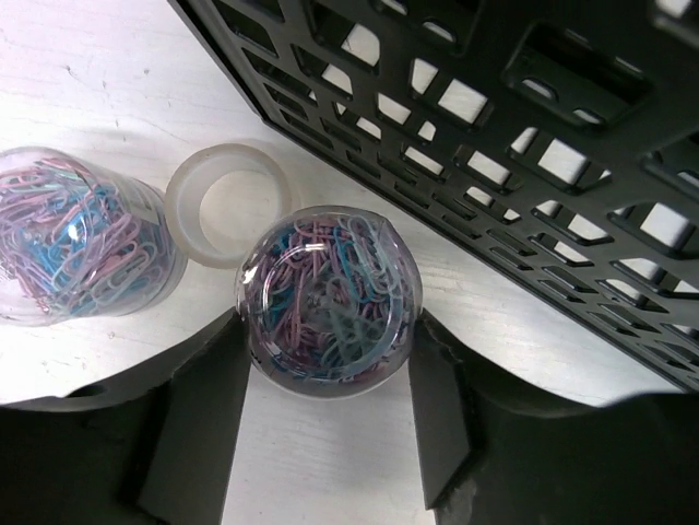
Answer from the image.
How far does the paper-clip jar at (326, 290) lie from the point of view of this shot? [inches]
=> Roughly 5.1 in from the viewpoint.
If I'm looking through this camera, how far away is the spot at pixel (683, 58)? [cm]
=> 4.6 cm or so.
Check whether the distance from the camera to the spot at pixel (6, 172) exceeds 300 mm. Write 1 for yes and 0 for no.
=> 0
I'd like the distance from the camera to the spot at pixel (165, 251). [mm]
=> Estimated at 169 mm.
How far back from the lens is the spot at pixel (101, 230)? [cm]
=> Approximately 13.9 cm.
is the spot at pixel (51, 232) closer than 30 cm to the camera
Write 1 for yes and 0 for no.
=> 1
